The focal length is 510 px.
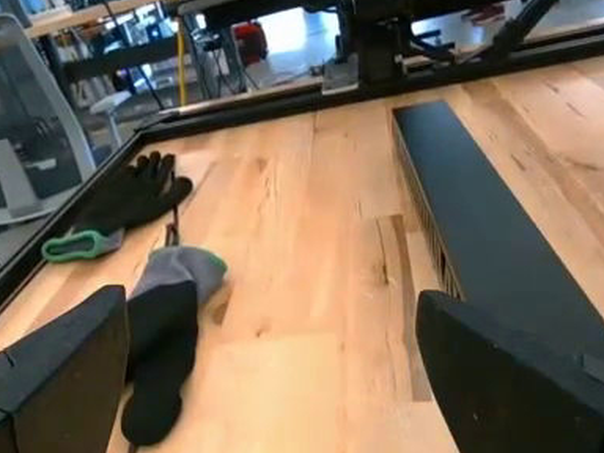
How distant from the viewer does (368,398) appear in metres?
0.27

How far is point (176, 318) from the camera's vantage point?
340 millimetres

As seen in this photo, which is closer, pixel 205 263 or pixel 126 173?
pixel 205 263

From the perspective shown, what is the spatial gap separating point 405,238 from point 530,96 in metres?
0.27

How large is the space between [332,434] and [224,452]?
57 mm

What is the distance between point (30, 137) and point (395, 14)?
1.50 meters

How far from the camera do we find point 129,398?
293 mm

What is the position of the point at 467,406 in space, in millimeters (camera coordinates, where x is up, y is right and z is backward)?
(-31, 29, -93)

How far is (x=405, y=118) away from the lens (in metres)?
0.49

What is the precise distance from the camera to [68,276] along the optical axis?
1.477 feet

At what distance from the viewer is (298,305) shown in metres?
0.35

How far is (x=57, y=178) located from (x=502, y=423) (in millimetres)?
1925

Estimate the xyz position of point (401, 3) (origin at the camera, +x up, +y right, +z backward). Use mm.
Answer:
(284, 125, -669)

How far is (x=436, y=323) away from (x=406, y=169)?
0.36 metres

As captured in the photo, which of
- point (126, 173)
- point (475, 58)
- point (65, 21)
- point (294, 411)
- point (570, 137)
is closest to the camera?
point (294, 411)

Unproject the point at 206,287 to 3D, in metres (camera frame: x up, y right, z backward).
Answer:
(-0.045, -0.072, -0.376)

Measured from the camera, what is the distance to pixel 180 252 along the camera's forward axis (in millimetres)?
394

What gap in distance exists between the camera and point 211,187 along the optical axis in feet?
1.78

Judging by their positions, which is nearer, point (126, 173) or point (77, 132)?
point (126, 173)

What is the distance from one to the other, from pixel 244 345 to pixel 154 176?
1.046ft

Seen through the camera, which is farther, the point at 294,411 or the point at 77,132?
the point at 77,132

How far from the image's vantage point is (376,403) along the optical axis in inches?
10.61

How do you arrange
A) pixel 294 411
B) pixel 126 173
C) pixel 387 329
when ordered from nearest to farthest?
pixel 294 411 → pixel 387 329 → pixel 126 173
